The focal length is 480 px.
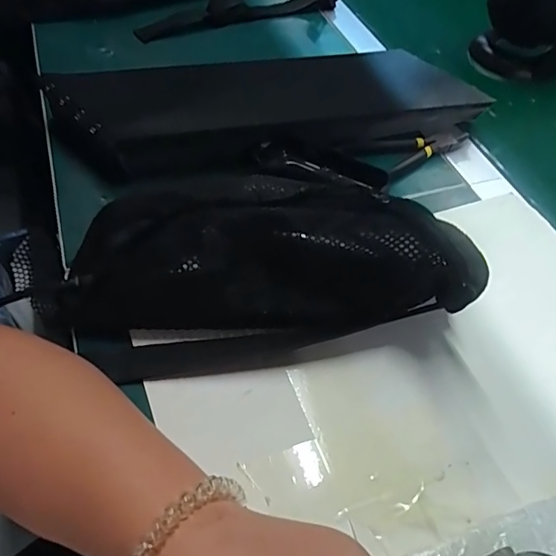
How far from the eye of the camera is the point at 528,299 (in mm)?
355

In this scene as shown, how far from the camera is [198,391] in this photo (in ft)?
0.975

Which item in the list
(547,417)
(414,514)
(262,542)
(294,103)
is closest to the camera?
(262,542)

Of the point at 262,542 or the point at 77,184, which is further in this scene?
the point at 77,184

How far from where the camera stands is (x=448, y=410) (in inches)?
11.81

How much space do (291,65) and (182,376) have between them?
315 mm

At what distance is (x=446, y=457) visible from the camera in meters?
0.282

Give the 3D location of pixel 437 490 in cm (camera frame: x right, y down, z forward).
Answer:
(9.0, 12.1, 26.9)

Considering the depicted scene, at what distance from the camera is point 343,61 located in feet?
1.511

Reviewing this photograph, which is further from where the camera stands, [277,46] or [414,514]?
[277,46]

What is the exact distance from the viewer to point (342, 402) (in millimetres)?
298

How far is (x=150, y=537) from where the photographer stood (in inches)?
7.13

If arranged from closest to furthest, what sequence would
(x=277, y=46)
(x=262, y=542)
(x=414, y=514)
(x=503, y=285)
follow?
(x=262, y=542), (x=414, y=514), (x=503, y=285), (x=277, y=46)

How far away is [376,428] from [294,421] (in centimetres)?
5.0

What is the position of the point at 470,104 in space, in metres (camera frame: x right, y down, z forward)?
(0.179, -0.161, 0.442)

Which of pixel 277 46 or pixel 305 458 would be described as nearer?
pixel 305 458

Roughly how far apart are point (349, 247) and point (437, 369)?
0.100 metres

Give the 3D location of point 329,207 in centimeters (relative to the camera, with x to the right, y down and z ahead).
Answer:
(3.3, -4.5, 30.6)

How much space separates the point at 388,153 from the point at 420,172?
0.035m

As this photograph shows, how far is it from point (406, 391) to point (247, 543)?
0.160m

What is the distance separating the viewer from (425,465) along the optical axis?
0.912ft

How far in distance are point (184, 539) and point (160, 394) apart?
0.122 m

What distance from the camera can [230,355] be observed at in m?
0.310
